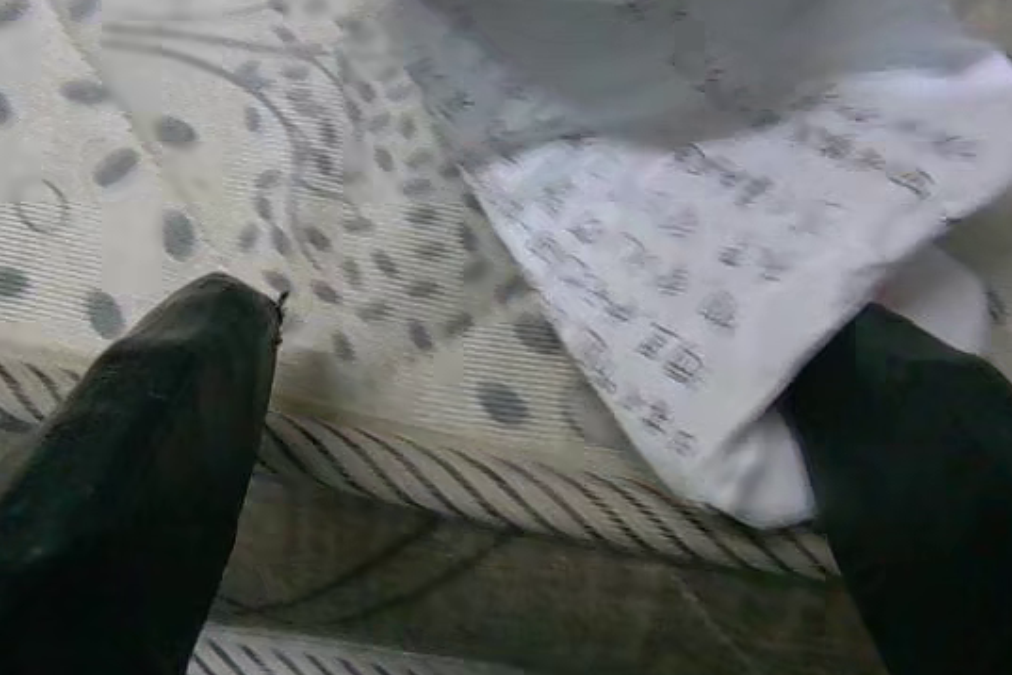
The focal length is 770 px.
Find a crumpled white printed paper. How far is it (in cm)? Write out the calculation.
Position in the image: (707, 219)
Opposite edges: (540, 295), (952, 9)
Size in the image = √((952 - 540)² + (295 - 9)²) = 502 px
Real size ≈ 6.9 cm
Depth = focal length · real size / size in the image = 770 · 6.9 / 502 = 10.6 cm
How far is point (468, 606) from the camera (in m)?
0.104
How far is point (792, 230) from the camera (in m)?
0.096
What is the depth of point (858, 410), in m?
0.080
